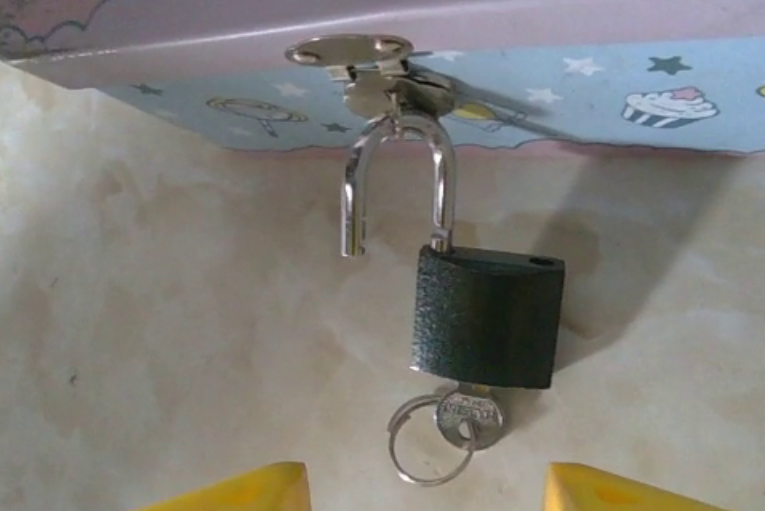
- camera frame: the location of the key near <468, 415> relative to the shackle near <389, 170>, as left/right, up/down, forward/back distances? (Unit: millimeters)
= right by 20 / down by 62 / back by 22
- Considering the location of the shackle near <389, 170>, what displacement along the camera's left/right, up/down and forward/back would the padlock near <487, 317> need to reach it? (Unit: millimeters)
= left by 23 / up by 36 / forward by 40
